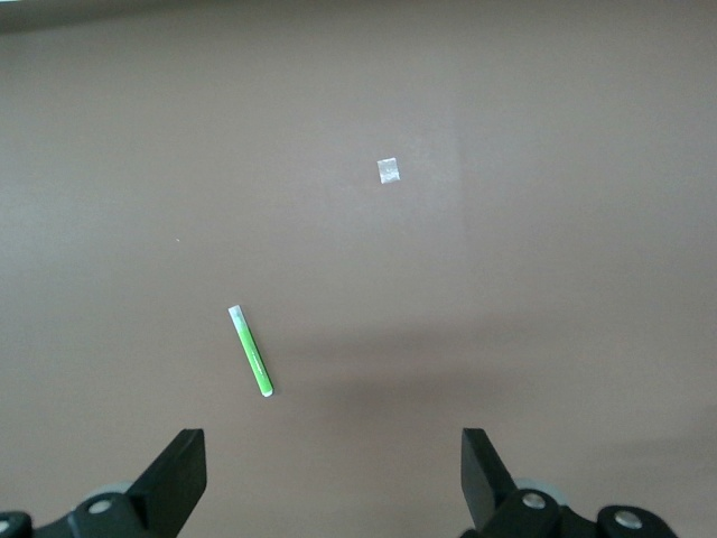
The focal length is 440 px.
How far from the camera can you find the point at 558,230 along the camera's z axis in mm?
549

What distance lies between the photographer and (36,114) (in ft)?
1.966

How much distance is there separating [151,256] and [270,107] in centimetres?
26.2

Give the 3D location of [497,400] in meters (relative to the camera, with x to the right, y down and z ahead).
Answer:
(0.181, 0.169, 0.576)

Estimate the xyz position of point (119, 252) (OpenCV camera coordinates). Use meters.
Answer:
(-0.341, -0.030, 0.606)

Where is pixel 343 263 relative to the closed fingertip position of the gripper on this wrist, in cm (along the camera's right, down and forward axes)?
(-1.4, -7.5, 41.4)

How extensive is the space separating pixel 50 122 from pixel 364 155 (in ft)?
1.447

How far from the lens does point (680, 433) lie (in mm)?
557

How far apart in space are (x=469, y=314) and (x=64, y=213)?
0.580 m

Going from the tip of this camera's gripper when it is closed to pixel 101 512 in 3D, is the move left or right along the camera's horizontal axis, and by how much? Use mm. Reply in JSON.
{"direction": "left", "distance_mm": 51}

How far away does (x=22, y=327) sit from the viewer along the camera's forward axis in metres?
0.630

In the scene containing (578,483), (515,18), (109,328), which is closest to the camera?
(515,18)

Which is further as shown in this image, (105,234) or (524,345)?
(105,234)

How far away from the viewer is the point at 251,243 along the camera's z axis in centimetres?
58.8

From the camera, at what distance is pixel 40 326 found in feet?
2.059

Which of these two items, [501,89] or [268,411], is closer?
[501,89]

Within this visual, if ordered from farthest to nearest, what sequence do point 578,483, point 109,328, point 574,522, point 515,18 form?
point 109,328 → point 578,483 → point 515,18 → point 574,522

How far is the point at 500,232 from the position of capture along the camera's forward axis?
0.556 metres

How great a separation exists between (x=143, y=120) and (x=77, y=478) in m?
0.534

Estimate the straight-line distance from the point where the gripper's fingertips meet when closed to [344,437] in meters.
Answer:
0.466

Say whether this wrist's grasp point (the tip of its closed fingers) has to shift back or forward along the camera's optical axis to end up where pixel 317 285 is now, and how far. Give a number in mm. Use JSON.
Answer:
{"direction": "forward", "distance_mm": 420}

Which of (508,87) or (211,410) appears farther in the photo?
(211,410)

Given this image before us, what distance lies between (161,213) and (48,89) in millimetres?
233

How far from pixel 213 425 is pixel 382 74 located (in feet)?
1.743

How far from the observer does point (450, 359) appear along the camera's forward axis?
576mm

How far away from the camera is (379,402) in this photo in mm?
591

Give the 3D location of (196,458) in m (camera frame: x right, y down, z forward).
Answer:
(-0.055, 0.062, 0.145)
